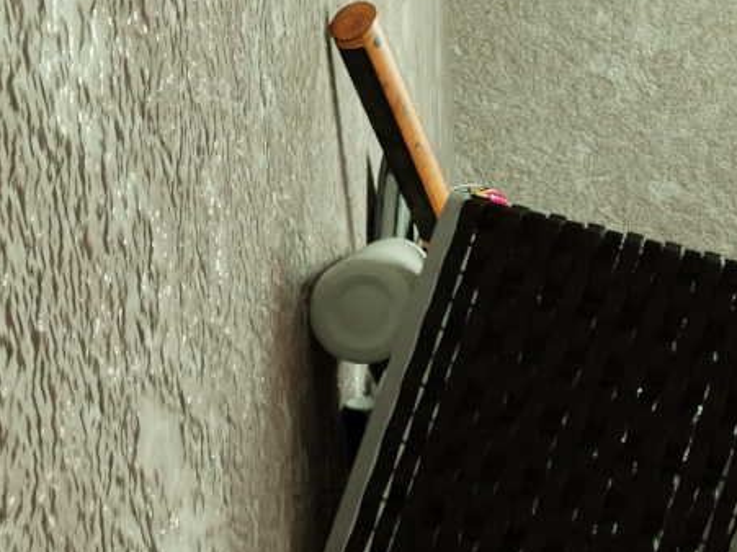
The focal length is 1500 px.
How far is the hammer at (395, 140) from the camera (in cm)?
96.4
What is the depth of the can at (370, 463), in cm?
88.4
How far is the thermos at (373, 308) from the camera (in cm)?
83.4
